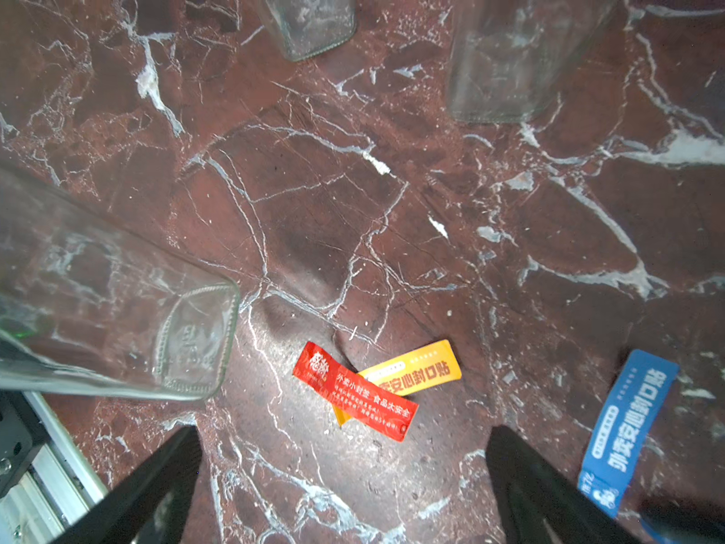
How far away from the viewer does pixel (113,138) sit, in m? 0.235m or so.
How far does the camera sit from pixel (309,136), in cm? 20.3cm, roughly.
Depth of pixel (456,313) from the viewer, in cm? Somewhere near 18.2cm.
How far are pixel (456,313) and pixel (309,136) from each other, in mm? About 141mm.
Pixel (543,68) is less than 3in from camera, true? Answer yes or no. no
